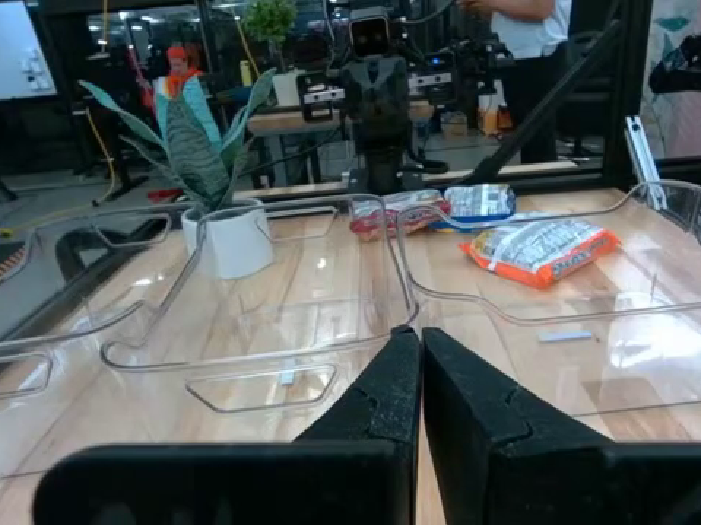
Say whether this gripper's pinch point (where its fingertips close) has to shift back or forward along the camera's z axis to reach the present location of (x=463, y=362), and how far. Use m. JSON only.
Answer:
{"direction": "back", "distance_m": 0.025}

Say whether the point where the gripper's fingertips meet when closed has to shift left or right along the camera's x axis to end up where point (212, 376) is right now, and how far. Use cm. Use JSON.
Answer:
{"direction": "left", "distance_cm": 13.3}

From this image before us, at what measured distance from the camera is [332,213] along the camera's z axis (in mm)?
774

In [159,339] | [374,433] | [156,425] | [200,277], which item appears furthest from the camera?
[200,277]

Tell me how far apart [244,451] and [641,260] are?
584 millimetres

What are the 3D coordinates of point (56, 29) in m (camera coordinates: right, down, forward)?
(-2.637, -2.091, 4.353)

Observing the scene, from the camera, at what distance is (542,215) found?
572mm

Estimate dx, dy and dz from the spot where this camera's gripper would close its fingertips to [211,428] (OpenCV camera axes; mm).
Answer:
(-118, 102, 241)

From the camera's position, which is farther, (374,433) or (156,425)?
(156,425)

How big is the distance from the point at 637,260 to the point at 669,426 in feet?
0.870

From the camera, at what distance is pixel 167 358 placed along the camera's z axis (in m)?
0.445

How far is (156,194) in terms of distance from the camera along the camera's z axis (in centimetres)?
426.6

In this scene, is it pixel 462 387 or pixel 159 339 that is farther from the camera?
pixel 159 339

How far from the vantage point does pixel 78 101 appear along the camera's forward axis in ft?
14.997

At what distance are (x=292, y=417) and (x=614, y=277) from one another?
0.363 metres

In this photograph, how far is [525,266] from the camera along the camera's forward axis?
0.489 metres

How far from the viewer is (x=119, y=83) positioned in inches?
168.23

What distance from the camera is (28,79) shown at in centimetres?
456.8

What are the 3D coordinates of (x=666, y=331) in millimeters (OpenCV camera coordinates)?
(274, 60, 393)

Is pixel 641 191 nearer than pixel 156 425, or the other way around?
pixel 156 425

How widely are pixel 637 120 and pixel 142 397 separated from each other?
2.448 ft

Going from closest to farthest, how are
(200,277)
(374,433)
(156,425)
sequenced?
(374,433)
(156,425)
(200,277)

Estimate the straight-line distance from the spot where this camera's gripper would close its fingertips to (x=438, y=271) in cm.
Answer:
44.4

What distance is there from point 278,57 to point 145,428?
7.587 ft

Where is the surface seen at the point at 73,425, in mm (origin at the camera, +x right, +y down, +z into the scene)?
(-218, 129, 380)

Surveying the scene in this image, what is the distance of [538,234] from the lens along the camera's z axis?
524mm
